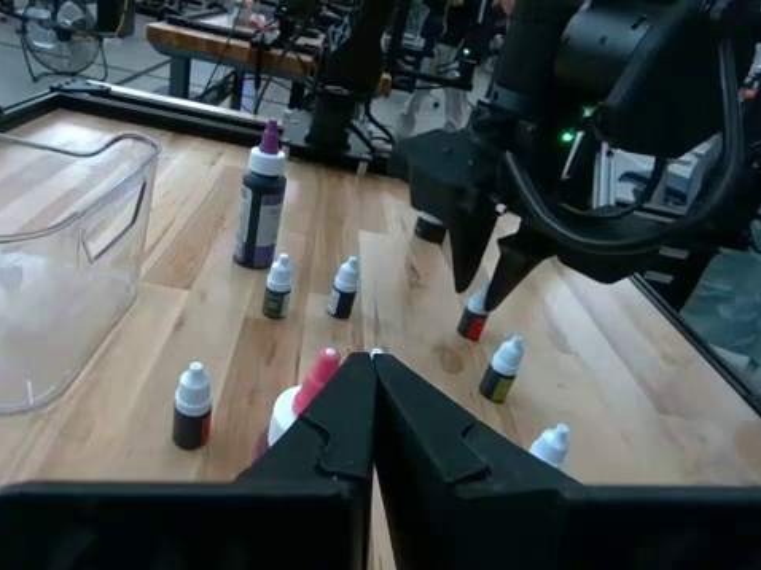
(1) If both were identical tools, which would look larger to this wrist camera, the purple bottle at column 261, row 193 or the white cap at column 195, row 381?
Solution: the white cap
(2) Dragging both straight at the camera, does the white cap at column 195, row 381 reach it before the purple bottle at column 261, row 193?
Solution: yes
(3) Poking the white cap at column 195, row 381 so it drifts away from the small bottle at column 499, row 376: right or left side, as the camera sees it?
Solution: right
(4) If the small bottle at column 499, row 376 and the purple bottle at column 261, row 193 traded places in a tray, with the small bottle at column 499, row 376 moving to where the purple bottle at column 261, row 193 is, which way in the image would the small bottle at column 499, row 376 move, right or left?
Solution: left
